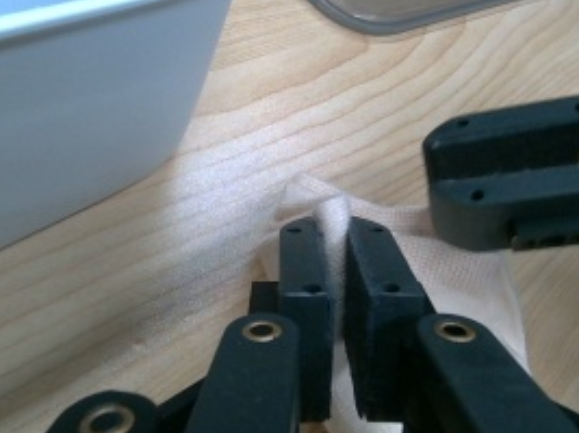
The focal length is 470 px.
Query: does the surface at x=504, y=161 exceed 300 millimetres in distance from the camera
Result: no
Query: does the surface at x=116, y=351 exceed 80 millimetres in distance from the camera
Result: yes
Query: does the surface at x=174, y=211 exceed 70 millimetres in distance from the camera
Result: yes
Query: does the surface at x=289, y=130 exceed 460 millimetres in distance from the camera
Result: no
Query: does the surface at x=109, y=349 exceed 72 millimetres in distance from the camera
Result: yes
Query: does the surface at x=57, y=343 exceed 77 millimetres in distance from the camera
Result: yes
